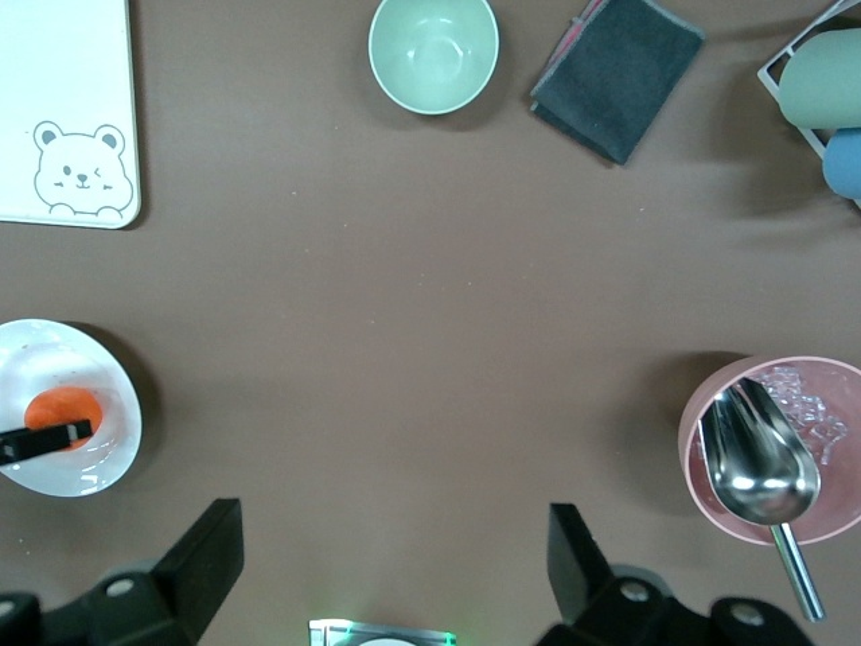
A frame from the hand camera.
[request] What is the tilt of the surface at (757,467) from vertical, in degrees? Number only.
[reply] 66
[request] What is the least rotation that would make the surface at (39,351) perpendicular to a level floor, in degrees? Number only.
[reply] 67
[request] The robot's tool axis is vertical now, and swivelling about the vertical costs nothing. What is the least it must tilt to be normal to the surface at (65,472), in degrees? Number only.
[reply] 19
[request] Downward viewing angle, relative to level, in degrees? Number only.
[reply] 77
